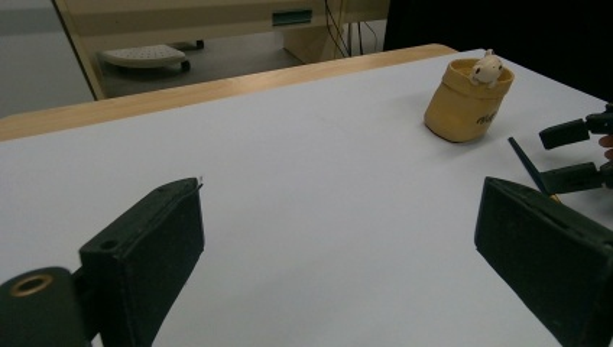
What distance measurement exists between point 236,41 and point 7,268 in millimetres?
2235

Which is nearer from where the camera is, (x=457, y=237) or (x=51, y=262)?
(x=51, y=262)

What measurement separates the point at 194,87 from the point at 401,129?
0.305 m

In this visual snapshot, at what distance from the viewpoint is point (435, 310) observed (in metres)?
0.217

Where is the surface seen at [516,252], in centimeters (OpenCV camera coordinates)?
(5.4, 2.0, 8.1)

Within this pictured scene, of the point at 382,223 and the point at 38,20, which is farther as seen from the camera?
the point at 38,20

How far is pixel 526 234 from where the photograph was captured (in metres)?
0.077

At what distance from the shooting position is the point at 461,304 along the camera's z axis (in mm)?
222

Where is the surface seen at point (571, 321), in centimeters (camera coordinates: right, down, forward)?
(5.6, 3.1, 6.6)

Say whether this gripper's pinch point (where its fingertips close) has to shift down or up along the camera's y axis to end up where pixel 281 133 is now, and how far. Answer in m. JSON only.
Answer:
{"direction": "up", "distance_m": 0.053}

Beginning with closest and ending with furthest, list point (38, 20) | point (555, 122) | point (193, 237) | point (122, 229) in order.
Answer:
point (122, 229), point (193, 237), point (555, 122), point (38, 20)

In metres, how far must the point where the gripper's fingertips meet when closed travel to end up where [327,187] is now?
0.189

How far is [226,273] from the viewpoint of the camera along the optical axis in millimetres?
227

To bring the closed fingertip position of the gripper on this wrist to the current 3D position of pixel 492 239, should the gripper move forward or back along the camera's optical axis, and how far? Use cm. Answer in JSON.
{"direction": "back", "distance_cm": 2.3}

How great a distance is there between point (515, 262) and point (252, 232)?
0.663ft

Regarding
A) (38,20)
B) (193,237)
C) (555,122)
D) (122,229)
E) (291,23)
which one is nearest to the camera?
(122,229)

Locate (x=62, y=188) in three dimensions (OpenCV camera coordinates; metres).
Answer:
(-0.217, 0.014, 0.277)

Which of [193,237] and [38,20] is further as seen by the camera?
[38,20]

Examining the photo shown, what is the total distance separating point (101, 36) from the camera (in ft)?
3.792

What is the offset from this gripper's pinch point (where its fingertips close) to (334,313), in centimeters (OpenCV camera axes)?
(0.9, 8.7, 9.7)

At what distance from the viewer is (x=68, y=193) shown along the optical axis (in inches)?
10.77

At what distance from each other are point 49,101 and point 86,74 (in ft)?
0.536

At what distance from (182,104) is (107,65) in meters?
1.750

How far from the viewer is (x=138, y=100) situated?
42.9 centimetres

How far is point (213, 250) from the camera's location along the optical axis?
0.788ft

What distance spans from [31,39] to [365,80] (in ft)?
3.907

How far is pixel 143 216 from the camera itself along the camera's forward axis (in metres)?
0.069
